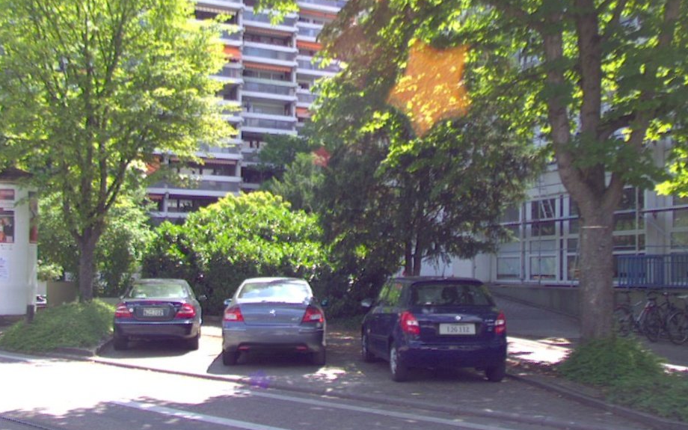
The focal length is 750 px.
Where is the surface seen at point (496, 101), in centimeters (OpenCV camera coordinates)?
(308, -225, 1570)

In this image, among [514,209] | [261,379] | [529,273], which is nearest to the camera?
[261,379]

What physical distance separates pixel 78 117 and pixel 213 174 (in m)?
39.1

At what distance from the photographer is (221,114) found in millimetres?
18349

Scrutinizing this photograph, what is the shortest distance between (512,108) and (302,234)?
32.9 ft

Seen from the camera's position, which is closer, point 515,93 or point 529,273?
point 515,93

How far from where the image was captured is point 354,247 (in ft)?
59.0

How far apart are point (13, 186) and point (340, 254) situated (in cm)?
941

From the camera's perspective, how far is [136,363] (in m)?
13.5

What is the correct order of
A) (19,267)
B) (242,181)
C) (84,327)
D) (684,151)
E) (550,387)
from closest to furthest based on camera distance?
(550,387) < (684,151) < (84,327) < (19,267) < (242,181)

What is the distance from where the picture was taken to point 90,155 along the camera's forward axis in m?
19.5

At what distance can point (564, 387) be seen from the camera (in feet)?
32.9

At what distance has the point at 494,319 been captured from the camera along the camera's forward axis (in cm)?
1035

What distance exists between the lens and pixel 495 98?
584 inches

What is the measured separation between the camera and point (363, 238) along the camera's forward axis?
17.9 metres

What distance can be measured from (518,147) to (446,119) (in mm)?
1750

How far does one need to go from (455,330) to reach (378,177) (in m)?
5.10

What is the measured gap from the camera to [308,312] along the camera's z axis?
12.0 metres

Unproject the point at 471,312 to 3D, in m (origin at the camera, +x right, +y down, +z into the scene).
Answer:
(1.75, 1.32, 10.48)

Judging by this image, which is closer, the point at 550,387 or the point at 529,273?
the point at 550,387

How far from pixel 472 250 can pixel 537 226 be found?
8.81 meters

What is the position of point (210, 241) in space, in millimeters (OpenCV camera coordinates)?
(-4228, 827, 23345)

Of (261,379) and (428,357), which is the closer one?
(428,357)
